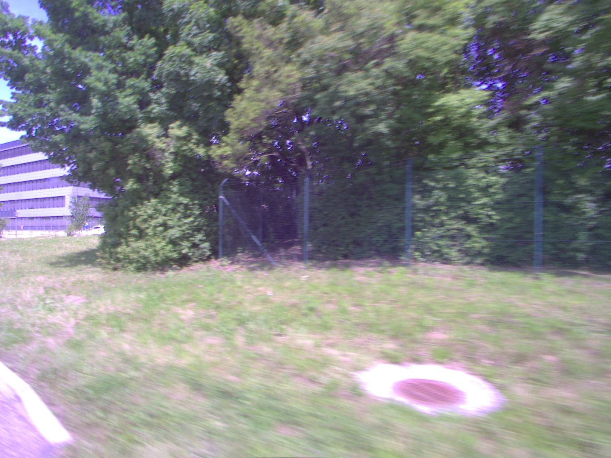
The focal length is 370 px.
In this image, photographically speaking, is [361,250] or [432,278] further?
[361,250]

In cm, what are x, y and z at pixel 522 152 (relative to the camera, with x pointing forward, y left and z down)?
(866, -481, -162)

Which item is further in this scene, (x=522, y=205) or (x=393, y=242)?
(x=393, y=242)

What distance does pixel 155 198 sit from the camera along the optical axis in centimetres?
1121

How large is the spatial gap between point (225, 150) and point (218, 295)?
415 centimetres

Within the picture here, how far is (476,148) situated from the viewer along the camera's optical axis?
9541 mm

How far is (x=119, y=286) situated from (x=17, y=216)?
4926 centimetres

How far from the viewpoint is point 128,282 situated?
901 centimetres

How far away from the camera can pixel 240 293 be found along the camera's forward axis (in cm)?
762

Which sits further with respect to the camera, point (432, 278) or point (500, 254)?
point (500, 254)

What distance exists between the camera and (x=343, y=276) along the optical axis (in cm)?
859

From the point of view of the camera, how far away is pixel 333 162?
1103cm

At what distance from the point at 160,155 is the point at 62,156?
466 centimetres

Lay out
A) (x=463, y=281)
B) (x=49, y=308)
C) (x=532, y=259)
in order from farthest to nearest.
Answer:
(x=532, y=259) → (x=463, y=281) → (x=49, y=308)

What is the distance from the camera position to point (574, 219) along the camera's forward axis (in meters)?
8.47

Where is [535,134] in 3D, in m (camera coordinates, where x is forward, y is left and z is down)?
(8.39, -4.93, -1.96)

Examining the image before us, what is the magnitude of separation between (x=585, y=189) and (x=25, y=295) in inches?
471

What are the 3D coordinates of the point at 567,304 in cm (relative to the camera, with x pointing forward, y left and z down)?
(585, -393, 110)

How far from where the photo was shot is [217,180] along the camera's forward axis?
12.2 meters

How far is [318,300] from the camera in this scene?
695 centimetres

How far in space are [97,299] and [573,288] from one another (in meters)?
8.49

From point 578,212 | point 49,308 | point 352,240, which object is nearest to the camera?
point 49,308

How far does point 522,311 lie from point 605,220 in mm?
4021
